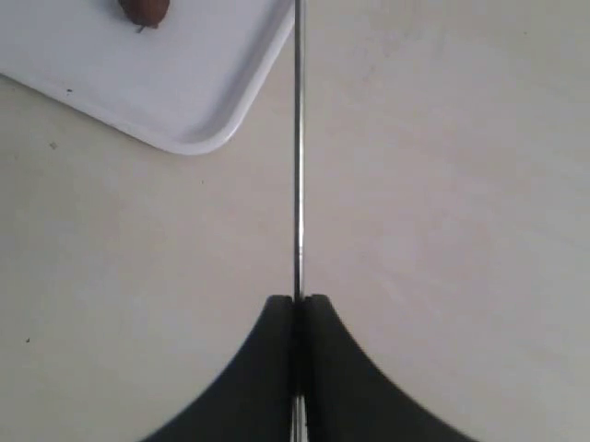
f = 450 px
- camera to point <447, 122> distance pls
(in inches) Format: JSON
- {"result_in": 10}
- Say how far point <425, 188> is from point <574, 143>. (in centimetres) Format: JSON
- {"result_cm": 9}
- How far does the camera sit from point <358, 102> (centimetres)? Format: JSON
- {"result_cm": 26}
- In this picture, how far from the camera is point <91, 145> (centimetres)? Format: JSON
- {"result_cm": 26}
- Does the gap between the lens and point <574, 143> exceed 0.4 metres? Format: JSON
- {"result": false}
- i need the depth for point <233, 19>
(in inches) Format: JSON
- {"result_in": 11}
